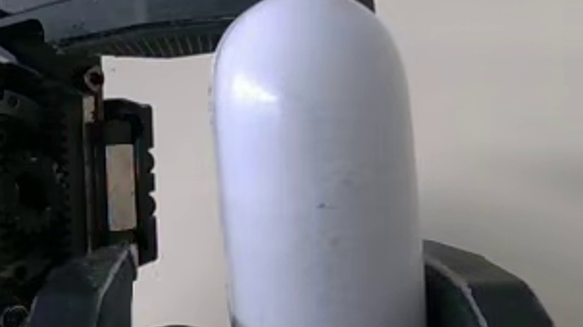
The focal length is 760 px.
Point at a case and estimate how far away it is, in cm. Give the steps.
Position in the image: (320, 229)
Opposite edges: (224, 235), (417, 218)
Apparent span = sqrt((417 - 224)**2 + (235 - 218)**2) = 194 px
Physical span ~ 2.1 cm
Distance from the camera = focal length * physical span / apparent span = 760 * 2.1 / 194 = 8.2 cm
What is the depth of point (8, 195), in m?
0.147
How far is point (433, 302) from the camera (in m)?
0.080
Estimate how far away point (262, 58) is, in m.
0.078
